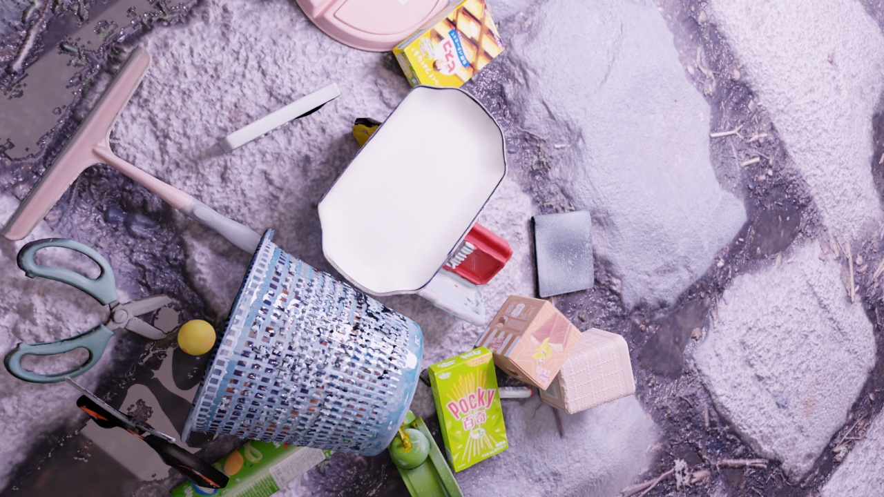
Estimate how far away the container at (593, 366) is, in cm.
91.1
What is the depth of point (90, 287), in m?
0.664
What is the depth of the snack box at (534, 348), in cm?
86.7
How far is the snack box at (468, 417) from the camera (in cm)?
85.5
